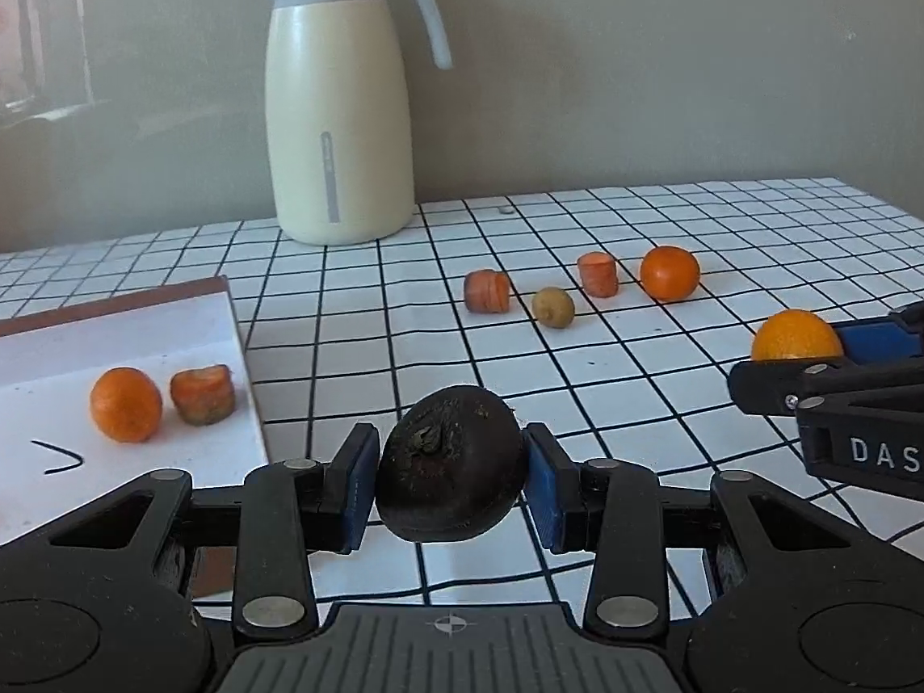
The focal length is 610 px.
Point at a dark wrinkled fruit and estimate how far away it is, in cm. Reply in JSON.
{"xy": [453, 465], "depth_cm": 12.7}
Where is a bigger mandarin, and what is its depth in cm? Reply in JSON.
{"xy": [126, 406], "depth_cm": 27.1}
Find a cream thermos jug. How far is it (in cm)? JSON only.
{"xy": [337, 82], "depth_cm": 47.8}
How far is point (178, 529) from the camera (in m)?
0.080
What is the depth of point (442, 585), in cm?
21.3
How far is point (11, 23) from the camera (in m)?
0.505
